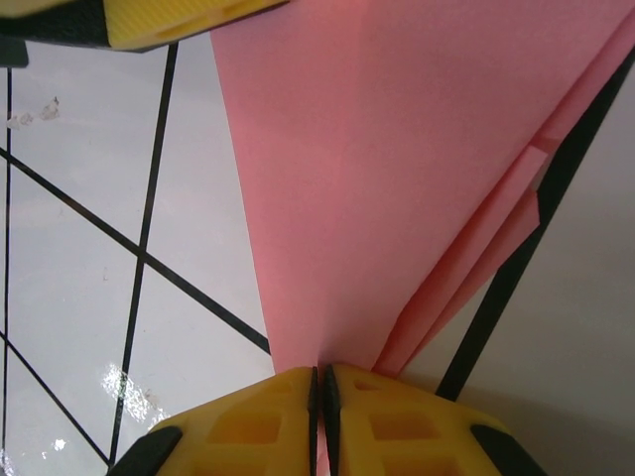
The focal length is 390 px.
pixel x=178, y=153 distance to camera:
11.2 cm
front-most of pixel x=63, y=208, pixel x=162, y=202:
pixel x=162, y=202
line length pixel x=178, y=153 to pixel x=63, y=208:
7.3 cm
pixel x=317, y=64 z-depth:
8.2 cm
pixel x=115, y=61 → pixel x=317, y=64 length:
7.7 cm
